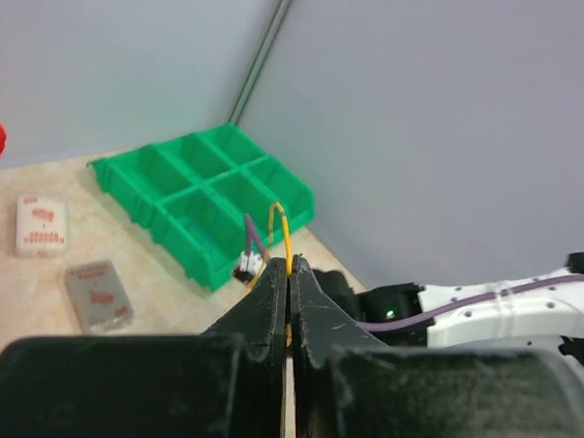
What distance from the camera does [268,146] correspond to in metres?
1.073

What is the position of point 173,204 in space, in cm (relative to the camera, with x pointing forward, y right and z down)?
(73.9, -21.8, -2.8)

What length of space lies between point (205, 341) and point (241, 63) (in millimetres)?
1033

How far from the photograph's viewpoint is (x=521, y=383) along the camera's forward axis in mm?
32

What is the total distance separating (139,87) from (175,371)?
0.883 metres

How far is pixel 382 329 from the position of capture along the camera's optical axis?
43.5 centimetres

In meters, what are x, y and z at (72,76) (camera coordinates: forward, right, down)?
(0.696, -0.385, -0.250)

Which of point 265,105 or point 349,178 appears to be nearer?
point 349,178

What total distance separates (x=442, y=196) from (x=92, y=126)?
726 mm

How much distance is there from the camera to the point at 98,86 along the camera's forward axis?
74.6 cm

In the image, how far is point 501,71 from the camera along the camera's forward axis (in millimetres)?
704

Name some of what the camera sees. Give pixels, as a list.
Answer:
- thin yellow wire (286,233)

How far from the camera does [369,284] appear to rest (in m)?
0.940

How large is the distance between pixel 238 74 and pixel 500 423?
3.464 feet

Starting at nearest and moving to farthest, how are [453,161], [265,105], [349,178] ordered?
[453,161], [349,178], [265,105]

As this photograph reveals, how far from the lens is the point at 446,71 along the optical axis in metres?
0.757

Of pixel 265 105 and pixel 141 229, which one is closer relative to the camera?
pixel 141 229

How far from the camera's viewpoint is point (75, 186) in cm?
75.2
